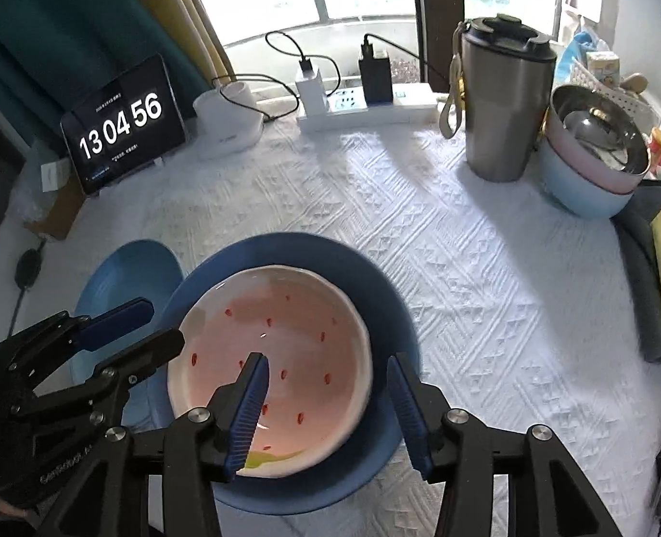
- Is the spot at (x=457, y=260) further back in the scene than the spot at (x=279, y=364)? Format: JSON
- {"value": true}
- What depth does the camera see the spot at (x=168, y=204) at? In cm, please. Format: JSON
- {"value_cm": 35.8}
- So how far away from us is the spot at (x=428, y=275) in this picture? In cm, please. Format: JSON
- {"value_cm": 24.0}
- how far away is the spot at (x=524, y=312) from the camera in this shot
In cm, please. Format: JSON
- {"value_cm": 20.5}
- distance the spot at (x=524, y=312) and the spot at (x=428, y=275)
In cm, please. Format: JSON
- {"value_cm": 9.0}
